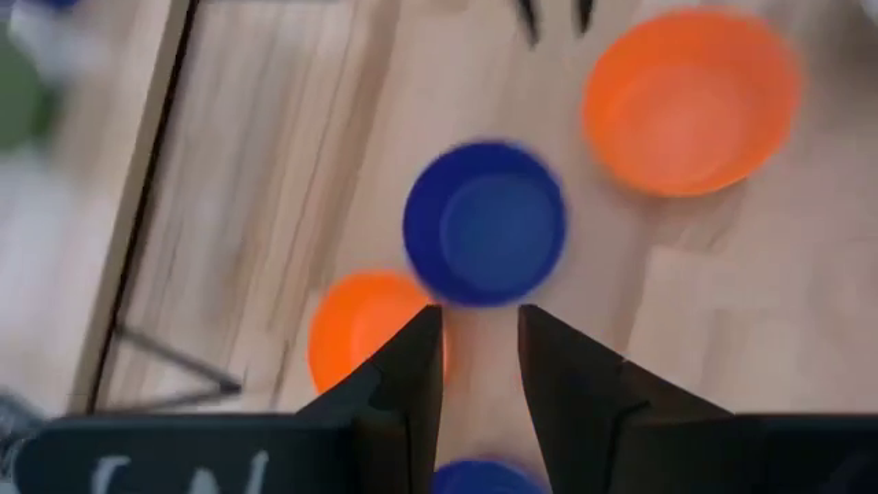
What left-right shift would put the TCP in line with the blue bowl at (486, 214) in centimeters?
right by 2.4 centimetres
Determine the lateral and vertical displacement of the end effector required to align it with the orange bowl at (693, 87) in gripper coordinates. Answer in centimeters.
right by 16.2 centimetres, then up by 5.9 centimetres
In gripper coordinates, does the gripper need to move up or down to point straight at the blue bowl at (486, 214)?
down
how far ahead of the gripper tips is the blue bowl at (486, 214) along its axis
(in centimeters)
approximately 24.6 centimetres
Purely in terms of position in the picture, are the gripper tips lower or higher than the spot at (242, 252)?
lower
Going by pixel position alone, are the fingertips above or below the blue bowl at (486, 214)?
below
